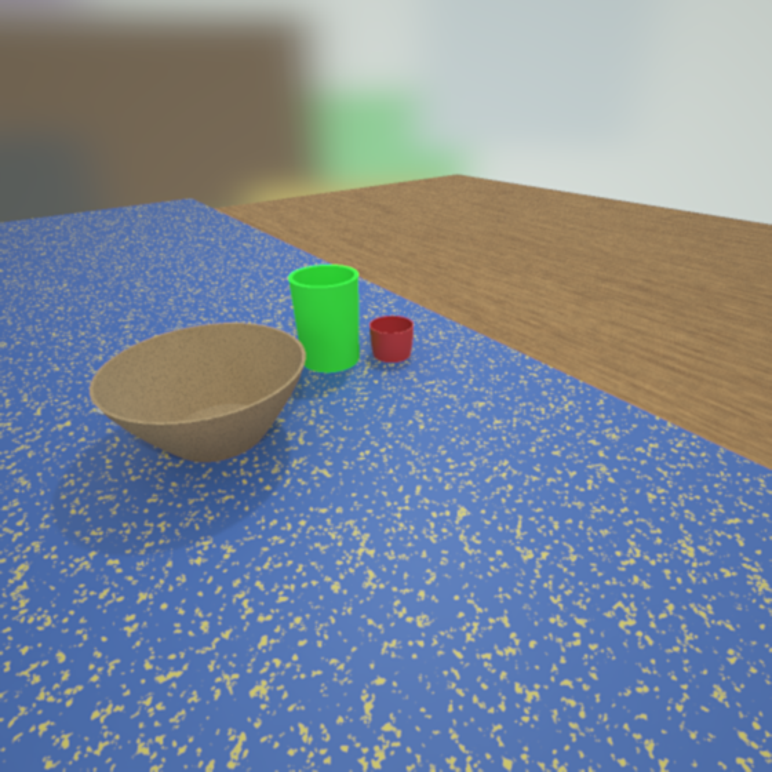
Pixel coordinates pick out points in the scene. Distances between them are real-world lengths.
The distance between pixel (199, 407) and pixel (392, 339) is 20.7 cm.
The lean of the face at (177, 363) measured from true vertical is 31 deg.
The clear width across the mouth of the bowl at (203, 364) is 16.2 cm.
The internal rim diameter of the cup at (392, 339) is 4.8 cm.
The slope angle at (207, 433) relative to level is 63 deg.
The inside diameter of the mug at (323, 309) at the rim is 6.4 cm.
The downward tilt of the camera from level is 32 deg.
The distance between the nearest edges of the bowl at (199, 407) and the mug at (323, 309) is 4.5 cm.
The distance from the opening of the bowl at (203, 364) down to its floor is 6.6 cm.
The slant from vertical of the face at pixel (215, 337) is 24 deg.
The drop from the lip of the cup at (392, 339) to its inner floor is 3.2 cm.
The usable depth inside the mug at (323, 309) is 9.4 cm.
